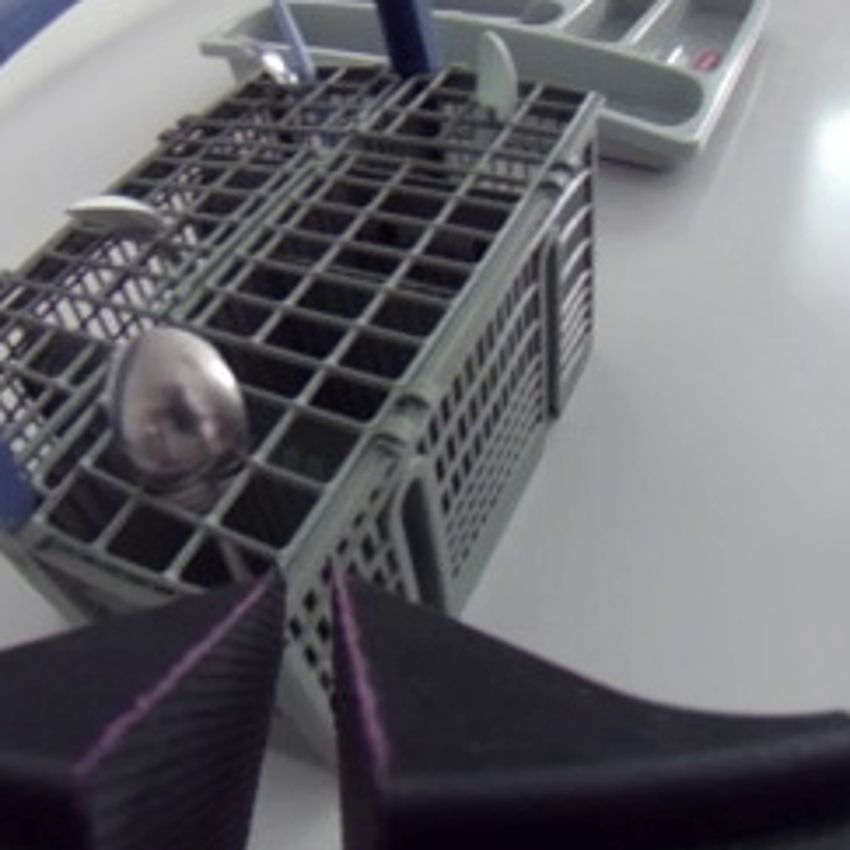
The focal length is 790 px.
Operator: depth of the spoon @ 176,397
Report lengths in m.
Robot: 0.156 meters
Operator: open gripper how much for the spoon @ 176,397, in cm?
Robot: 2.7 centimeters
